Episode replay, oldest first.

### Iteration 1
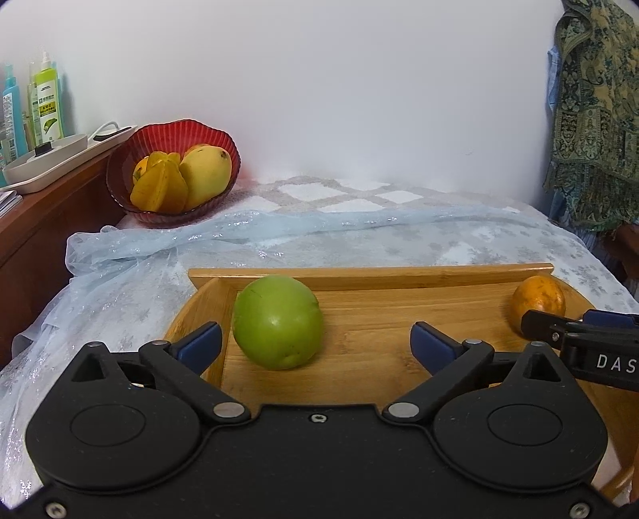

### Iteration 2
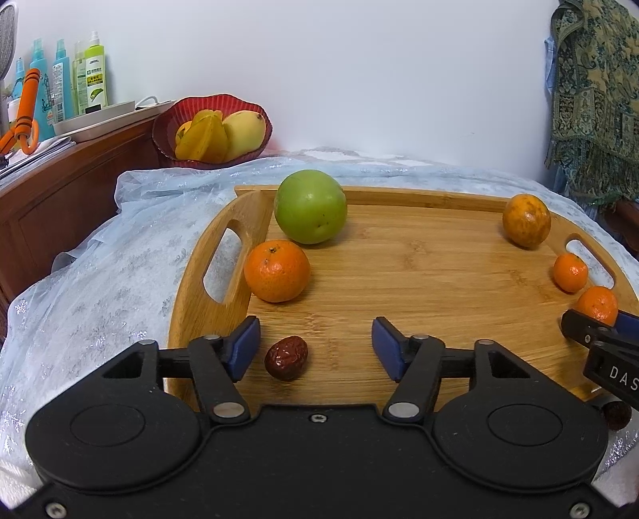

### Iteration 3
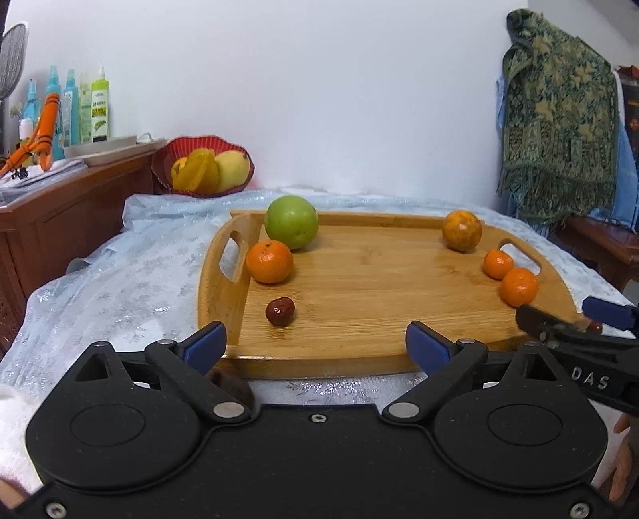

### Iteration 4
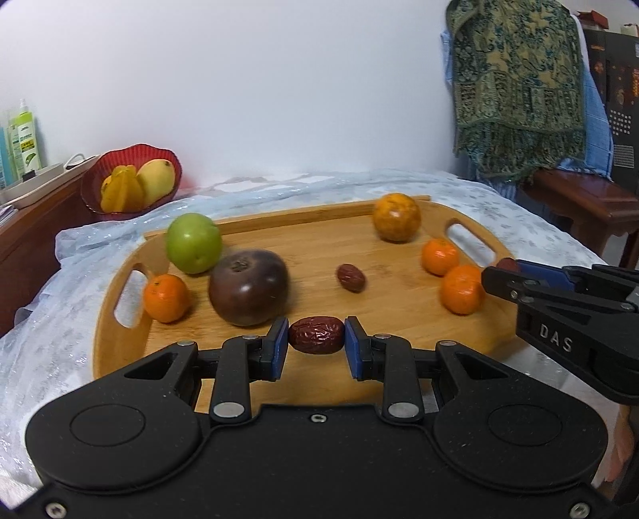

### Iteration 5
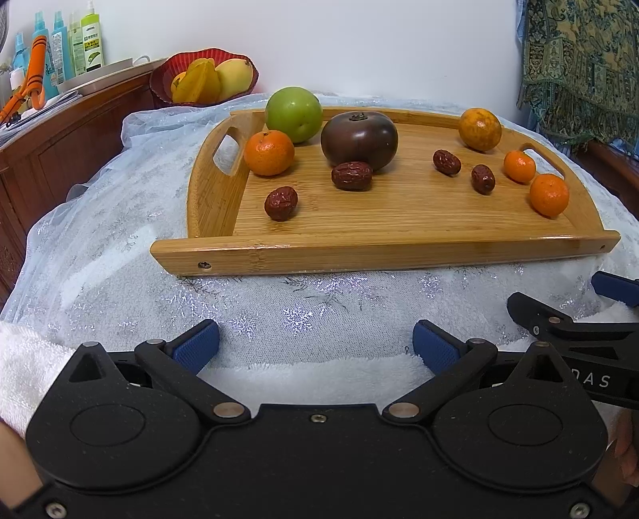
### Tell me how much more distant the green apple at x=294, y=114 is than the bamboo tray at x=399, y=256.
94 millimetres.

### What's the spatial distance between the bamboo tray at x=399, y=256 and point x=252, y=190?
127 millimetres.

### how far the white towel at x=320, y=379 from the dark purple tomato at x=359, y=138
175 millimetres.

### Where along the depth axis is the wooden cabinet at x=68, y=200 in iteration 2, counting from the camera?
279 millimetres.

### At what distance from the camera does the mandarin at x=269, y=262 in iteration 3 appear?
255 millimetres.

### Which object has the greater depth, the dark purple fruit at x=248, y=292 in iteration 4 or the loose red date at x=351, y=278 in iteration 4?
The loose red date.

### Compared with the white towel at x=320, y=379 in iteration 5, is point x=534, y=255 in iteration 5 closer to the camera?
No.

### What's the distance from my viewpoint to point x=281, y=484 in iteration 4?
40 millimetres.

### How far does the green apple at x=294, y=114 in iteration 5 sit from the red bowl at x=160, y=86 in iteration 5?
391 millimetres.

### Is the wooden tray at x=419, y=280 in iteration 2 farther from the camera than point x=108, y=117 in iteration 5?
No.

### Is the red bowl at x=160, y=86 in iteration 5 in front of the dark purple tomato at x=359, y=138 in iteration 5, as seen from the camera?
No.

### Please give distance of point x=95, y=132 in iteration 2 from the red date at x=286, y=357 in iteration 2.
436 millimetres.

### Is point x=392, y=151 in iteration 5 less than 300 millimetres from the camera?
Yes.

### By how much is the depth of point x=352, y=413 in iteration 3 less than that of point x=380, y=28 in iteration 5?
486 millimetres.

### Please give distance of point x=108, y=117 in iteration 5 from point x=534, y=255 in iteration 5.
577 millimetres.

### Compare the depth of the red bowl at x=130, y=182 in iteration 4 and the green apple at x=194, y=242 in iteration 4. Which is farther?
The red bowl.

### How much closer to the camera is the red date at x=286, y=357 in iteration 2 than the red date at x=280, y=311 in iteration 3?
71 millimetres.

